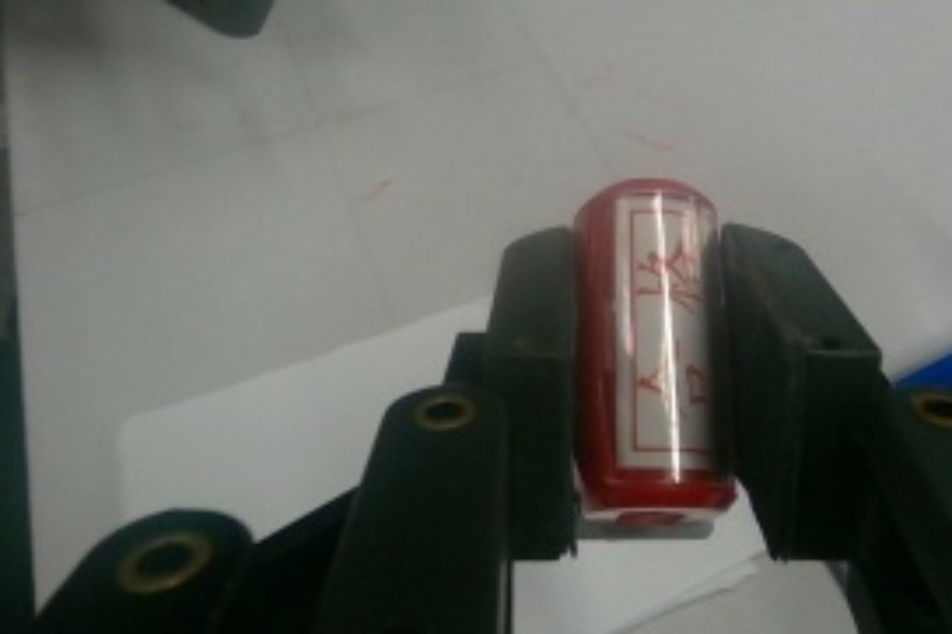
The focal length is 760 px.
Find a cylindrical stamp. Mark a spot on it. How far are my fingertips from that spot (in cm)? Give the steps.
Where the fingertips would meet: pixel (639, 292), depth ≈ 11.2 cm
Cylindrical stamp: pixel (649, 352), depth ≈ 9.0 cm
Ahead = object depth - fingertip depth = 9.0 - 11.2 = -2.2 cm
Right of the fingertips ≈ -0.1 cm
Down from the fingertips ≈ 0.6 cm
Total distance = sqrt(ahead^2 + right^2 + down^2) = sqrt((-2.2)^2 + (-0.1)^2 + 0.6^2) = 2.3 cm
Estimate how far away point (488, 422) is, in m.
0.07
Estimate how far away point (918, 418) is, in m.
0.07
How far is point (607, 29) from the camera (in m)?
0.32
